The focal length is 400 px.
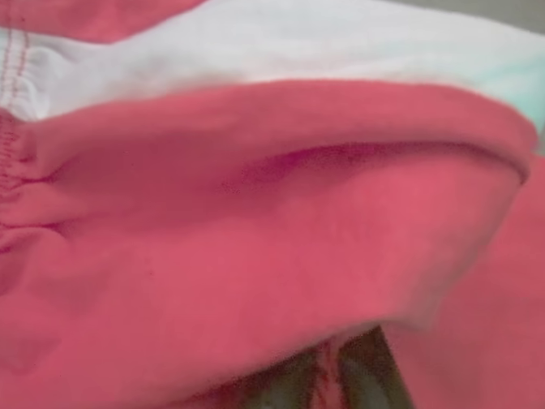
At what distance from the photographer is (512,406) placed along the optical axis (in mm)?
137

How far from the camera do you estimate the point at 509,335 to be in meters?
0.15

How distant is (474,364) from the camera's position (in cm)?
14.3

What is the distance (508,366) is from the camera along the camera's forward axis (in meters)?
0.14
